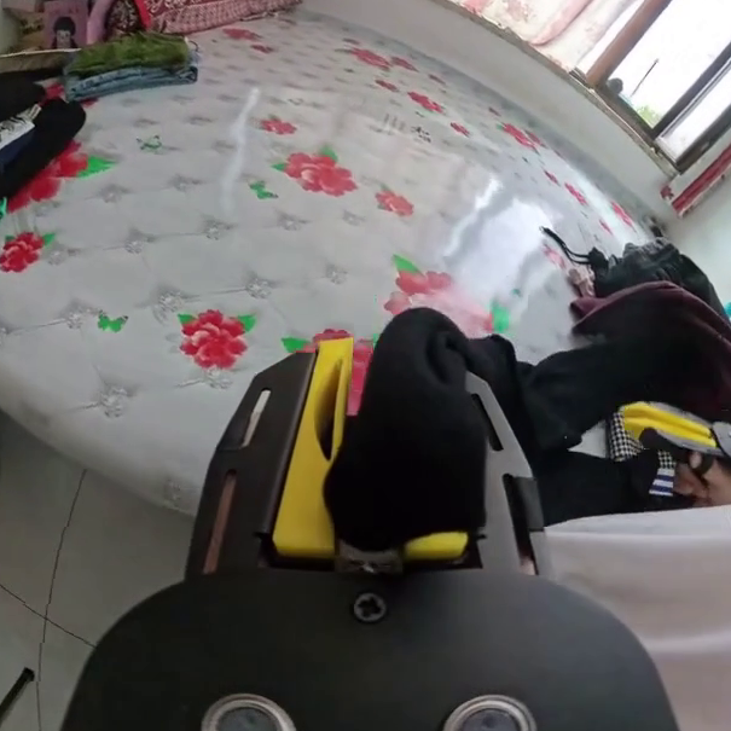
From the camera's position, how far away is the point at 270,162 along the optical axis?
0.49 m

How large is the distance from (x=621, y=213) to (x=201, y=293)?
6.099 ft

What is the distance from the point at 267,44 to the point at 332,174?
765 mm

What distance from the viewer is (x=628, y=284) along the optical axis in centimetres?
58.2

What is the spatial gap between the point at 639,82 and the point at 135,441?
2.46 metres

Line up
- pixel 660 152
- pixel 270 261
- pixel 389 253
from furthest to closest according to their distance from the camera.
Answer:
1. pixel 660 152
2. pixel 389 253
3. pixel 270 261

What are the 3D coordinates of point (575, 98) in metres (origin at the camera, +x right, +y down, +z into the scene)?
(1.019, -1.283, 1.132)

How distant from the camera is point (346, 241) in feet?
1.55

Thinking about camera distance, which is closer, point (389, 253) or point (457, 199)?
point (389, 253)

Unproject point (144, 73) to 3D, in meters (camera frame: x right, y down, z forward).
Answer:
(-0.471, -0.589, 0.450)

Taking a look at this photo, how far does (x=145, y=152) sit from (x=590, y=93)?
1.86 meters

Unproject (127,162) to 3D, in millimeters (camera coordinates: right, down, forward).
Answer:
(-371, -301, 390)

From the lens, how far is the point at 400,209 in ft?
1.83

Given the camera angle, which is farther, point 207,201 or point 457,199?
point 457,199

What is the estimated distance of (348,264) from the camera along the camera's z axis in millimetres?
455

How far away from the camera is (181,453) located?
283 millimetres

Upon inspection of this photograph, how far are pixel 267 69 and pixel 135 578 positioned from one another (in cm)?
106.3

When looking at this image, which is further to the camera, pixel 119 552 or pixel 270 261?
pixel 270 261

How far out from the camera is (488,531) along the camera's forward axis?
6.4 centimetres

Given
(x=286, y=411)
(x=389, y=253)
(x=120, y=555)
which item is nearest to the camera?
(x=286, y=411)

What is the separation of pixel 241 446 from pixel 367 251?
0.44 metres

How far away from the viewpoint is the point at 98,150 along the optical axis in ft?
1.24

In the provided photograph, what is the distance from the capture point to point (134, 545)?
25.6 cm
